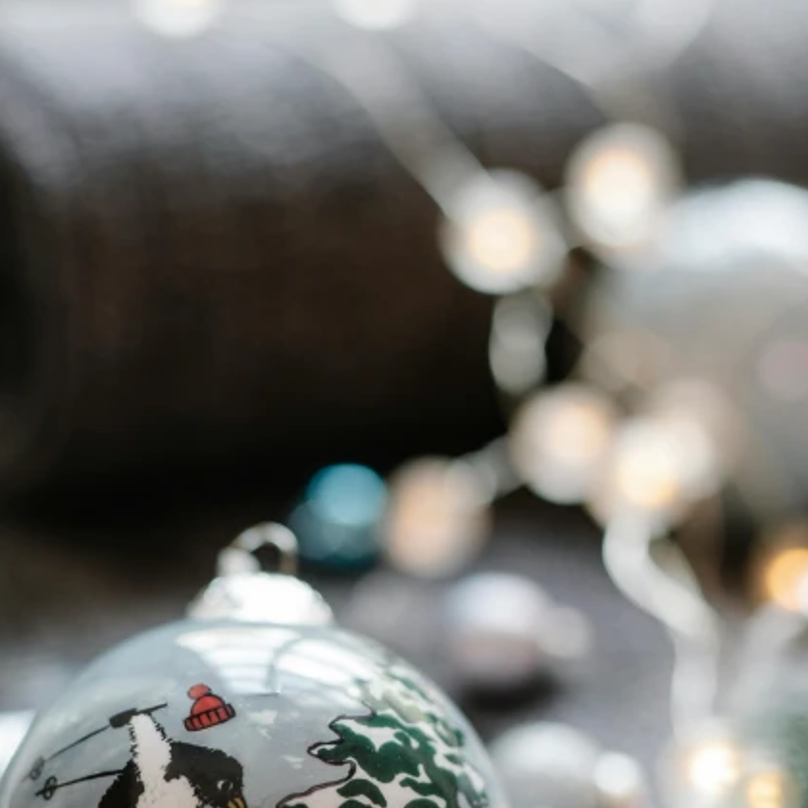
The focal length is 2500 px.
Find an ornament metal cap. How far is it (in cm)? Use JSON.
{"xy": [260, 583], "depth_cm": 39.8}
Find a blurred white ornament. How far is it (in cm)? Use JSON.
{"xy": [564, 787], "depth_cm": 45.2}
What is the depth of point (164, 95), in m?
0.573
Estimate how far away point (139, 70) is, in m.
0.577
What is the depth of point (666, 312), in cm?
55.9
